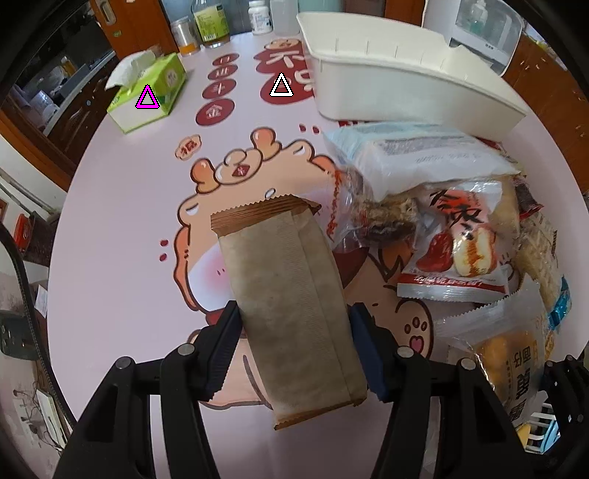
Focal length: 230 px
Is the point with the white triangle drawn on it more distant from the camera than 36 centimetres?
No.
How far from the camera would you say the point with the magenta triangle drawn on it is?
Looks like 23.3 centimetres.
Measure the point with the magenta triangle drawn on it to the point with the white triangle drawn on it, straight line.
The distance is about 20.9 centimetres.
